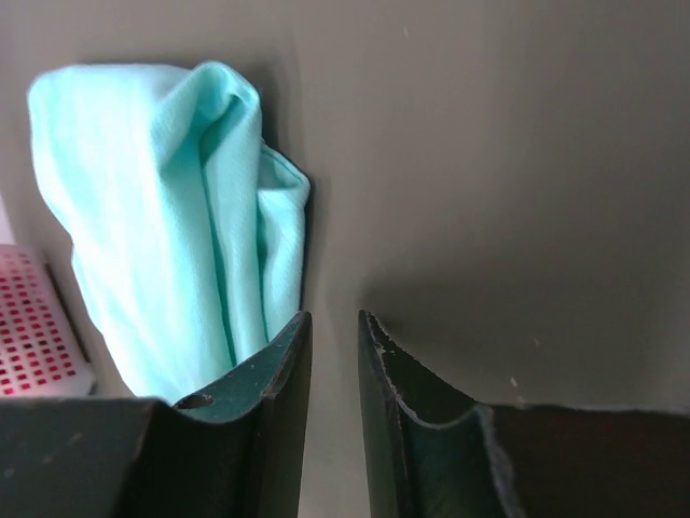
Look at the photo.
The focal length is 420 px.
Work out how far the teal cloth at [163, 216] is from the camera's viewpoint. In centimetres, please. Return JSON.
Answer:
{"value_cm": 15.3}
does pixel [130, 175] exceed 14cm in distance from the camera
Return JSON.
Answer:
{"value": true}
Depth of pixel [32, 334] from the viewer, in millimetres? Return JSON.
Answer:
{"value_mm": 445}
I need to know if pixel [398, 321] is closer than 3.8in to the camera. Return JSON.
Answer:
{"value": false}
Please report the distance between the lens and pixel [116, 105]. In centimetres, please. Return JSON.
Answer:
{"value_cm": 19.1}
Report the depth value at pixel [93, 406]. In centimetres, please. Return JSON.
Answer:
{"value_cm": 3.3}
